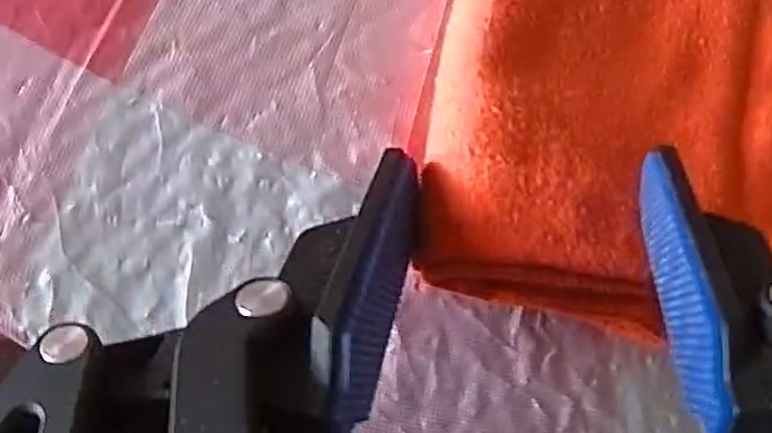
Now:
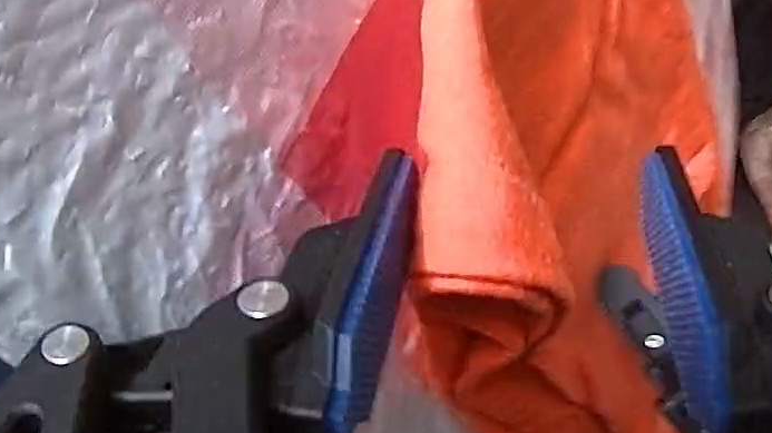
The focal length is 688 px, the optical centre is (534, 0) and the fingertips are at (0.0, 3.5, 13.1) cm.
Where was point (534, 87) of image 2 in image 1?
[662, 25]
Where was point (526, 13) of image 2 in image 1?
out of view
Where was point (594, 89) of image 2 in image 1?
out of view
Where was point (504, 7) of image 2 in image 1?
out of view
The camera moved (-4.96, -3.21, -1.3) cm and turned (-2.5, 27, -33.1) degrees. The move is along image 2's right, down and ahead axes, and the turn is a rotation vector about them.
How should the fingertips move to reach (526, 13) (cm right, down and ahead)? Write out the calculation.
In image 1: out of view, so can't triangulate
Estimated depth ≈ 17.9 cm
Right of the camera = (x - centre x) × depth / focal length = (526 - 534) × 17.9 / 688 = -0.2 cm
Down from the camera = (y - centre y) × depth / focal length = (13 - 0) × 17.9 / 688 = 0.3 cm
From the fingertips = (right, down, depth) - fingertips = (-0.2, 0.3, 17.9) - (0.0, 3.5, 13.1) = (-0.2, -3.2, 4.8) cm
Between the fingers? no
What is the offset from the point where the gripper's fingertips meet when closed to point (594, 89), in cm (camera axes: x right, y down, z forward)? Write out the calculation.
In image 1: out of view, so can't triangulate
Estimated depth ≈ 22.9 cm
Right of the camera = (x - centre x) × depth / focal length = (594 - 534) × 22.9 / 688 = 2.0 cm
Down from the camera = (y - centre y) × depth / focal length = (89 - 0) × 22.9 / 688 = 3.0 cm
From the fingertips = (right, down, depth) - fingertips = (2.0, 3.0, 22.9) - (0.0, 3.5, 13.1) = (2.0, -0.5, 9.8) cm
Between the fingers? no
